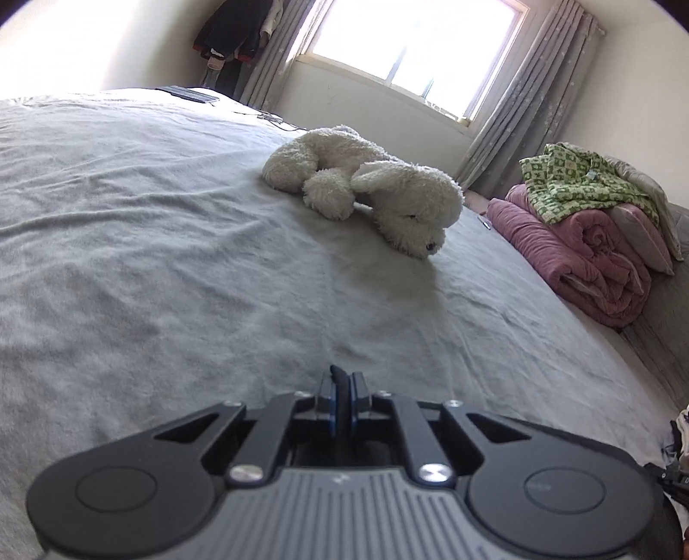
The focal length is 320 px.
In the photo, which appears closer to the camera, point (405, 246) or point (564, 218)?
point (405, 246)

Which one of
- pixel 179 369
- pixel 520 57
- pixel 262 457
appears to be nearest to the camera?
pixel 262 457

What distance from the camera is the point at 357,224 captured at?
397mm

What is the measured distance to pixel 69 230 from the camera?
0.501ft

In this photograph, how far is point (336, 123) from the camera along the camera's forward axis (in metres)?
2.06

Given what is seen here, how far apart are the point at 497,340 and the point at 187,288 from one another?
0.29 metres

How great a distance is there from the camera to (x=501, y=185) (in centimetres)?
203.1

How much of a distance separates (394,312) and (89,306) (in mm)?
214

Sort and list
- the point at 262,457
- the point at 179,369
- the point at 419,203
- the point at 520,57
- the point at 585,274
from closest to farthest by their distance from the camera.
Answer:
the point at 262,457 → the point at 179,369 → the point at 419,203 → the point at 585,274 → the point at 520,57

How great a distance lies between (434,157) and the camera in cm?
208.5

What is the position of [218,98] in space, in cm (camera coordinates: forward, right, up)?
(104.6, -49.2, 82.9)

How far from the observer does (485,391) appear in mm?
219

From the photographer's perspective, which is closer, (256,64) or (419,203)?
(419,203)

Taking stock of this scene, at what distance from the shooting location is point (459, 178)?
200.9cm

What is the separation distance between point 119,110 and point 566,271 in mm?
1189

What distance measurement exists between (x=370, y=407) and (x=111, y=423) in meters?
0.10

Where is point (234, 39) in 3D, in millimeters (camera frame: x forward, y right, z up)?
(1461, -673, 1694)

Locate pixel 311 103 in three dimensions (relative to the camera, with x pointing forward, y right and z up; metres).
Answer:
(1.990, -0.206, 1.441)

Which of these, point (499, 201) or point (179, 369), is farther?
point (499, 201)

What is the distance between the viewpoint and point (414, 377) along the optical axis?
7.80 inches

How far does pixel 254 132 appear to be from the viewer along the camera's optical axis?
70.7cm

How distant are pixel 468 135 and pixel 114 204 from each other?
94.02 inches

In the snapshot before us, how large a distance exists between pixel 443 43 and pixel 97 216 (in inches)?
105.41
